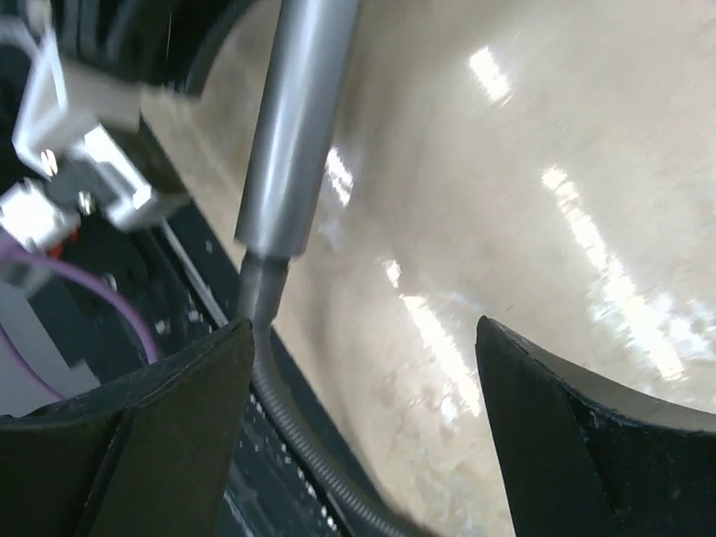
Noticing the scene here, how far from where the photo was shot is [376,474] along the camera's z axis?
292mm

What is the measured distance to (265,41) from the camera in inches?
10.42

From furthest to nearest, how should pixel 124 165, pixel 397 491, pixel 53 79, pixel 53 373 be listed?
1. pixel 53 373
2. pixel 397 491
3. pixel 124 165
4. pixel 53 79

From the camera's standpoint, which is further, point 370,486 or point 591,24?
point 370,486

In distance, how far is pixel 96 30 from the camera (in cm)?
14.4

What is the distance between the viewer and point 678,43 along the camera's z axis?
0.691ft

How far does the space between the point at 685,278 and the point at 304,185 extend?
0.656 feet

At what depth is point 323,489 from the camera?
0.991ft

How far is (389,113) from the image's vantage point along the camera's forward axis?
252 mm

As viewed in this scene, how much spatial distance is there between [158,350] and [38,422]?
27.6 cm

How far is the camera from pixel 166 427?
0.09m

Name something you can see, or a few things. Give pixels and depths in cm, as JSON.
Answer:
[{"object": "handle", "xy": [297, 123], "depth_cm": 17.4}]

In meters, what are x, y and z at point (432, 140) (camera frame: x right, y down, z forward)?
(0.037, -0.076, 0.248)

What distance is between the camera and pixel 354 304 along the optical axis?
27.7cm

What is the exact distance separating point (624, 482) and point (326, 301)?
0.23 m

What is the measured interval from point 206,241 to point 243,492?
7.21 inches

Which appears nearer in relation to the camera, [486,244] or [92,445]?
[92,445]

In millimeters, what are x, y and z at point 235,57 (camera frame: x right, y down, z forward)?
(-82, -135, 271)
